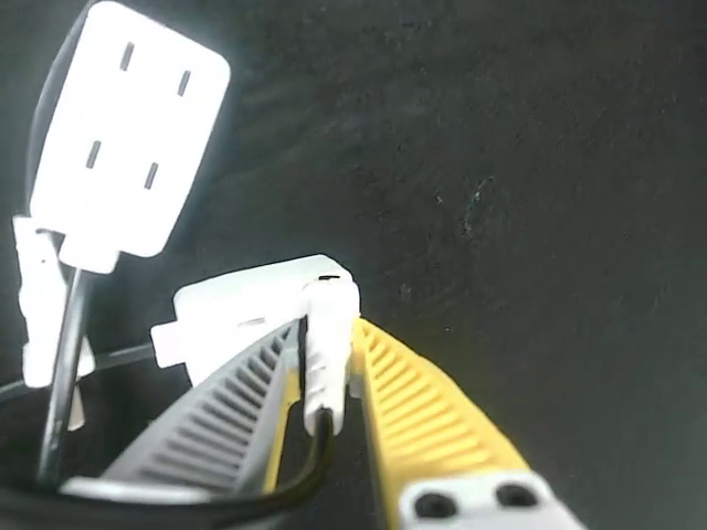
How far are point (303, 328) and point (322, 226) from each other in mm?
43

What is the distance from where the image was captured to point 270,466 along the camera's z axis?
8.7 centimetres

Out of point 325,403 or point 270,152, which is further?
point 270,152

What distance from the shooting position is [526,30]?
167 millimetres

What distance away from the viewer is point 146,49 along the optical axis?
0.106 meters

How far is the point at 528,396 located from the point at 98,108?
197mm

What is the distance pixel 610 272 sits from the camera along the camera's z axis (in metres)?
0.217

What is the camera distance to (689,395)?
10.79 inches

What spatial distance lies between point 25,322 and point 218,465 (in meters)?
0.083

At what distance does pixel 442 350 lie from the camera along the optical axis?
0.193m

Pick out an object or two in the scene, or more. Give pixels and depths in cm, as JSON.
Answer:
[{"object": "white socket block", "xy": [238, 321], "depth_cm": 13.9}, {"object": "white plug", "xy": [328, 369], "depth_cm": 11.5}]

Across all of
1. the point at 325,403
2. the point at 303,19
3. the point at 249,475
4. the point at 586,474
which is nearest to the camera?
the point at 249,475

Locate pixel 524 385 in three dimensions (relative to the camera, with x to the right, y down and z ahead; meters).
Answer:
(0.078, 0.055, 0.217)

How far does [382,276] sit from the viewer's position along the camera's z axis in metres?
0.172

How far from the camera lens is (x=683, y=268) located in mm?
238

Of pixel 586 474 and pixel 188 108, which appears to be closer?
pixel 188 108

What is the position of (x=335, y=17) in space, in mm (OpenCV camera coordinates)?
(-2, -67, 141)

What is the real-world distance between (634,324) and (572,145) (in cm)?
9.9
